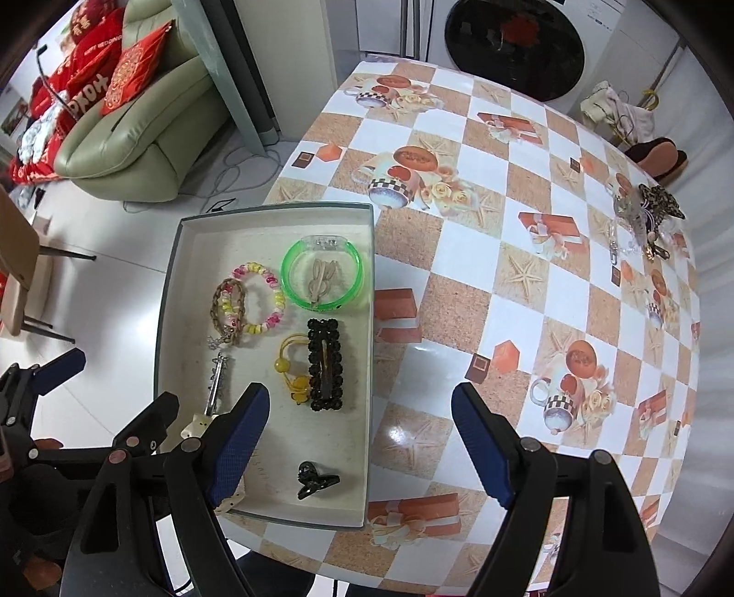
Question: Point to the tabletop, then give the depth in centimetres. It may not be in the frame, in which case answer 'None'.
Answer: (505, 285), 27 centimeters

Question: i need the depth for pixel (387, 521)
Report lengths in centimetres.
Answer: 22 centimeters

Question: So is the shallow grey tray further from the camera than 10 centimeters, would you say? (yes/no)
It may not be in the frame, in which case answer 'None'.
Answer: yes

